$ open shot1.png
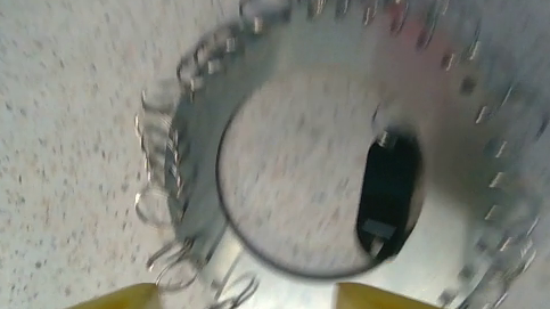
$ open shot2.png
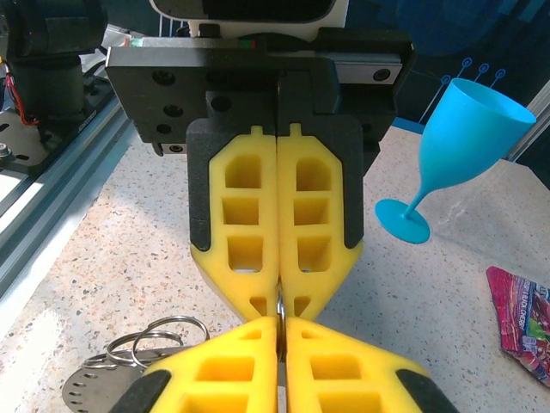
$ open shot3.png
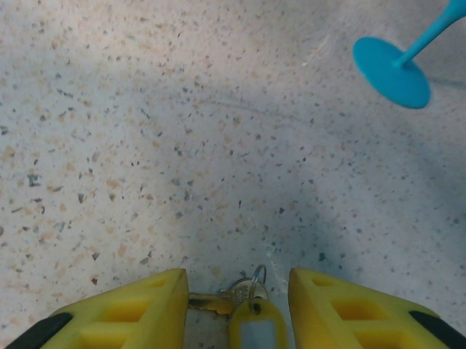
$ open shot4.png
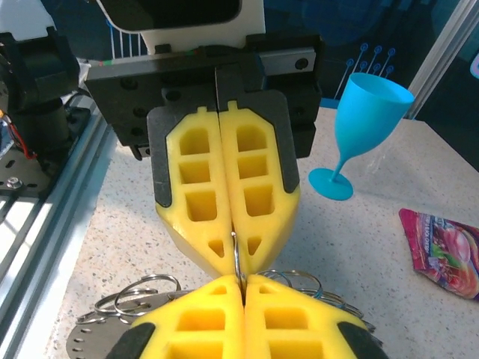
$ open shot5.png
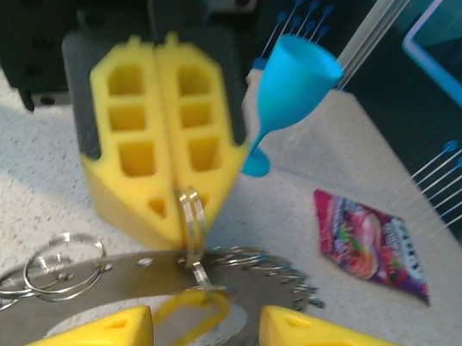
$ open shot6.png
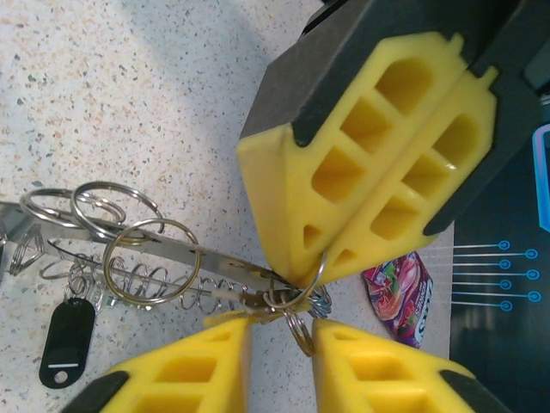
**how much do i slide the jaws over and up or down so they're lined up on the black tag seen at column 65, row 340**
Shift 11.9cm left and 7.4cm down.

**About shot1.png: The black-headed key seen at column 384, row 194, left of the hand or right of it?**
It's right for the black-headed key seen at column 384, row 194.

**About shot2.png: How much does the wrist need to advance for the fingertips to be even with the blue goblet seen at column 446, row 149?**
About 24.8cm, forward only.

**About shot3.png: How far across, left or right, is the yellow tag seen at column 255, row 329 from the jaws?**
Around 0.6cm right.

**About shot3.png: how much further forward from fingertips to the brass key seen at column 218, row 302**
Still 0.5cm.

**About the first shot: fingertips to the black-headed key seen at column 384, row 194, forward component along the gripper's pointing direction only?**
I'd say 7.3cm.

